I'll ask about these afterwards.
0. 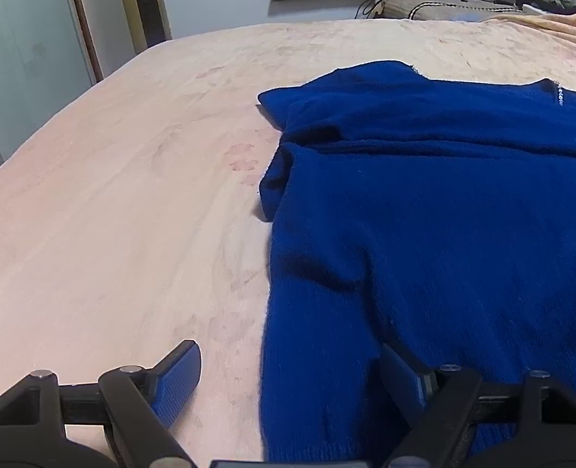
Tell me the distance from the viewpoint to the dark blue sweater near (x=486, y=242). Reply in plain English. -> Its depth is about 8.2 inches.
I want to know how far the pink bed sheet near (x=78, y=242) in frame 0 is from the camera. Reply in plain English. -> Looks like 10.2 inches.
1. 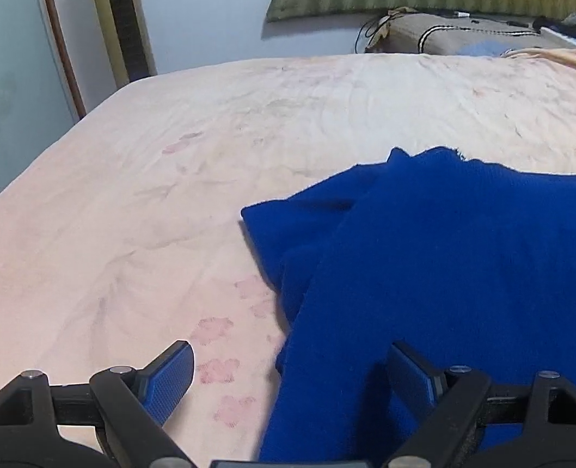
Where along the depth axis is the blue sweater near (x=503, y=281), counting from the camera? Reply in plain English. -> 7.7 inches.
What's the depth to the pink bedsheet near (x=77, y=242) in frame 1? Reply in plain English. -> Somewhere near 11.5 inches.
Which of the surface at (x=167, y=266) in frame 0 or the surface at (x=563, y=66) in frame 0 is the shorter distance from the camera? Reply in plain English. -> The surface at (x=167, y=266) in frame 0.
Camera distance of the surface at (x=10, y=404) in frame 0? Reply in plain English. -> Somewhere near 2.9 inches.
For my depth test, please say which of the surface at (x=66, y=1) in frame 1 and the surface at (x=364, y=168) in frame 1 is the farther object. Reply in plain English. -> Looks like the surface at (x=66, y=1) in frame 1.
